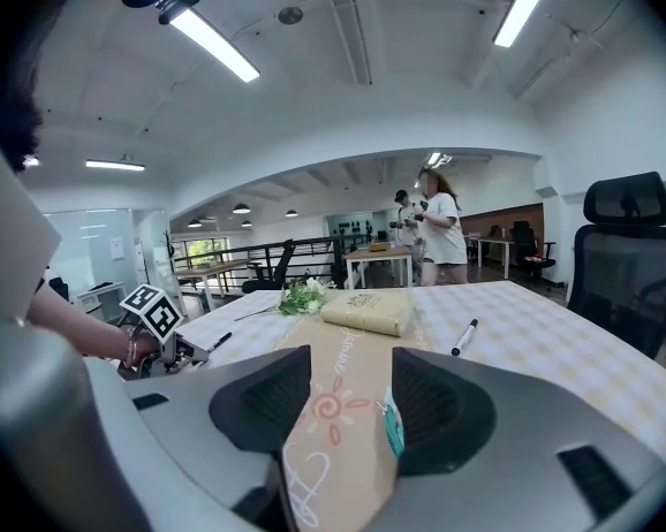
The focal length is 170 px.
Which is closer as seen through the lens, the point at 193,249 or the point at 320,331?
the point at 320,331

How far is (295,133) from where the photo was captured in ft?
8.392

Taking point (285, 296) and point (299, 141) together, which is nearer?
point (285, 296)

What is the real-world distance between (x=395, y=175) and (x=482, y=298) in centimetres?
533.1

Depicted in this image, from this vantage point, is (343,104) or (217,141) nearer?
(343,104)

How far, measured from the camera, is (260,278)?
2601 millimetres

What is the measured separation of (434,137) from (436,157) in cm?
222.3

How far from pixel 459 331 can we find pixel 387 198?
5298mm

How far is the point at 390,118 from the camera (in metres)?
2.121

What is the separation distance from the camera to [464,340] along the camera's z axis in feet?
0.935

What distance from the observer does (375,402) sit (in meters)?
0.208

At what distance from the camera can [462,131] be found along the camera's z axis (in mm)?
1824

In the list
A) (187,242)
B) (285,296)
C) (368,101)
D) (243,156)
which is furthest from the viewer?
(187,242)

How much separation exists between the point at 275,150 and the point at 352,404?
3.541m

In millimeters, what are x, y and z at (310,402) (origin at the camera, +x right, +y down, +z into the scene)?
(-37, 206, 224)

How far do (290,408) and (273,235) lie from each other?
5653 mm

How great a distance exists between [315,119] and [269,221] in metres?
3.492

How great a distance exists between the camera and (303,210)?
5238 millimetres

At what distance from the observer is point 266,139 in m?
2.708

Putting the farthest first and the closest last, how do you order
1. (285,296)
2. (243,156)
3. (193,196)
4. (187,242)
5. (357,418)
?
(187,242) > (193,196) > (243,156) > (285,296) > (357,418)

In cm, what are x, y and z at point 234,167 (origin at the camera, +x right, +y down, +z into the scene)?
(-201.6, -196.6, 300.5)

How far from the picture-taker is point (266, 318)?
551mm

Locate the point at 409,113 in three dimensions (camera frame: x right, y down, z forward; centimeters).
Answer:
(115.1, -239.2, 201.7)
